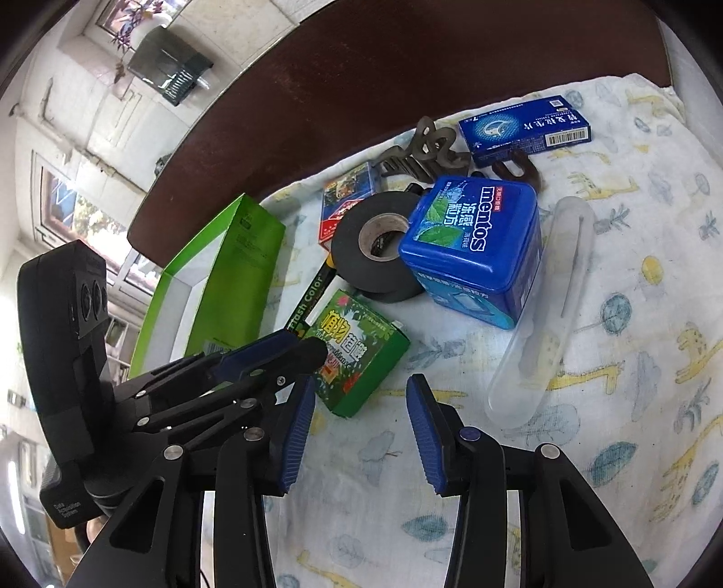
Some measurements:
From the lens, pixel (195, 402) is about 9.5 centimetres away.
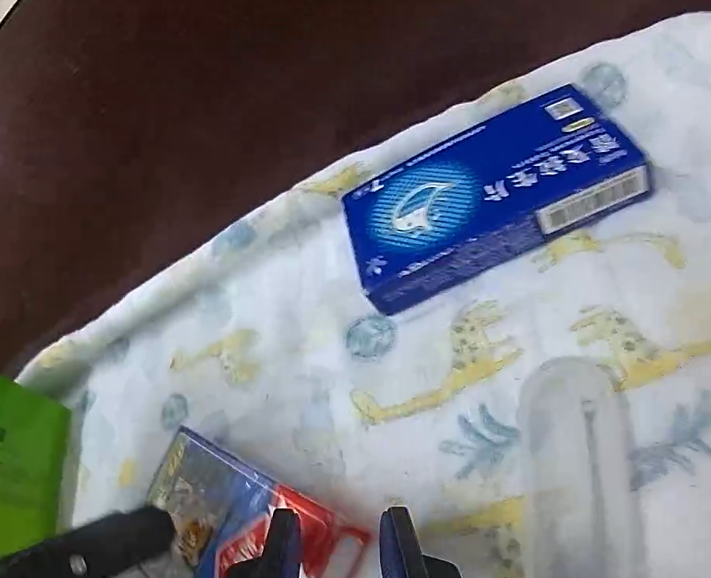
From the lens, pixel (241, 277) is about 22.1 centimetres away.
